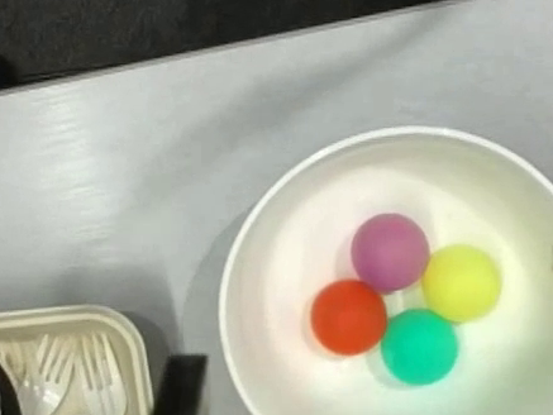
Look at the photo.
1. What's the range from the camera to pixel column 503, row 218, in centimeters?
47.5
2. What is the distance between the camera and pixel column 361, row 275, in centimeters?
47.9
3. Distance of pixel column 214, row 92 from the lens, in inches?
19.6
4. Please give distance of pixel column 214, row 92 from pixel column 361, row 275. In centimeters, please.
12.4
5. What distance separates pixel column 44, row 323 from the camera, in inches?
18.6
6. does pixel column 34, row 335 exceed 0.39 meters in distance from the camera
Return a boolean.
true
